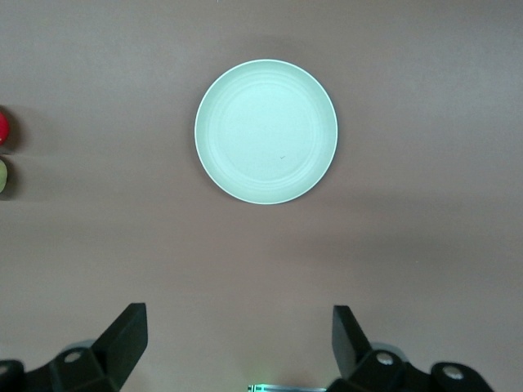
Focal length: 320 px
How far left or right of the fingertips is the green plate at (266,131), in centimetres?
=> Right 1.8 centimetres
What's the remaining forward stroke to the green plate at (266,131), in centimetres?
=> 36.7 centimetres
